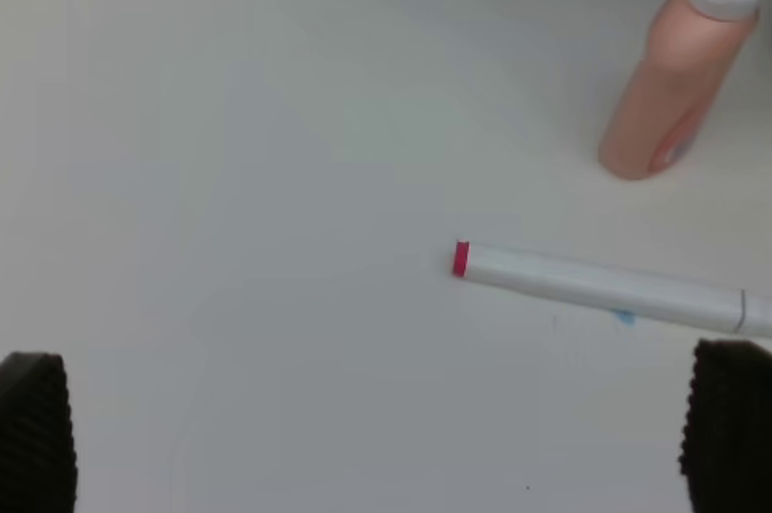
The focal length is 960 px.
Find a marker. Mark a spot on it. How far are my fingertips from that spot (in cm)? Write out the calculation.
Where the fingertips would meet: at (377, 377), depth ≈ 12.4 cm
Marker: at (638, 292), depth ≈ 40.8 cm
Forward = object depth - fingertip depth = 40.8 - 12.4 = 28.4 cm
Right of the fingertips ≈ 11.7 cm
Down from the fingertips ≈ 3.3 cm
Total distance = √(forward² + right² + down²) = √(28.4² + 11.7² + 3.3²) = 30.9 cm
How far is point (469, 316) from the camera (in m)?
0.406
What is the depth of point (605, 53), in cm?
49.3
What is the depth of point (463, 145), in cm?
45.5
